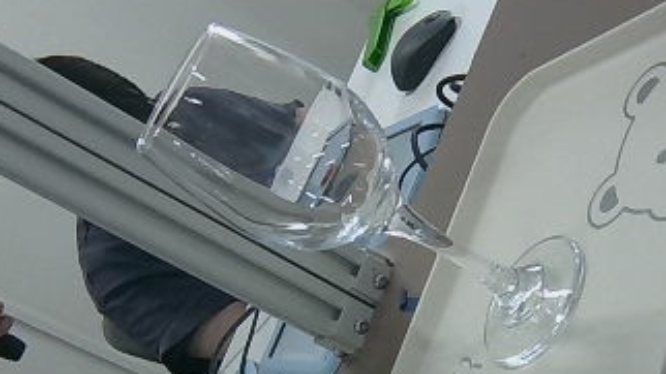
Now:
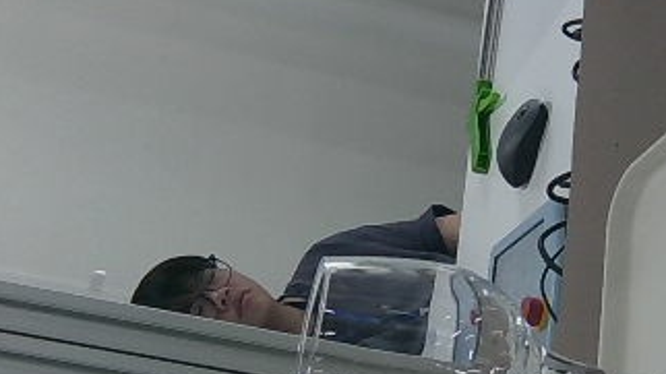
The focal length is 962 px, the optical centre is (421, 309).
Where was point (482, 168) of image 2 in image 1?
[373, 65]
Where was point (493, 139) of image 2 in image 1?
[392, 39]
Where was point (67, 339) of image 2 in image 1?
out of view
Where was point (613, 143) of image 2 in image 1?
[520, 53]
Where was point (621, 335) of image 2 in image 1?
[470, 230]
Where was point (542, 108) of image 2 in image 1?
[452, 22]
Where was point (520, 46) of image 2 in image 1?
out of view
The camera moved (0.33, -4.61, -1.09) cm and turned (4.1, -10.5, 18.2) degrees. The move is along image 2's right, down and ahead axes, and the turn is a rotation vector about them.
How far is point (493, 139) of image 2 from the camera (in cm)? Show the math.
Match in image 1: (392, 39)
Lens distortion: small
With the camera's turn undone = (392, 39) rotated by (-4.1, 10.5, -18.2) degrees = (494, 105)
Shift in y = 105 - 139 = -34 px
Pixels from centre = 105 - 309 = -204 px
Depth = (focal length * move down - pixels from centre * move ahead) / shift = (962 * (-4.61) - (-204) * (-1.09)) / (-34) = (-4434.82 - 222.36) / (-34) = -4657.18 / (-34) = 137.0 cm
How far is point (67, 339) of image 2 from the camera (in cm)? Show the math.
Match in image 1: out of view, so can't triangulate
Depth: about 57.2 cm
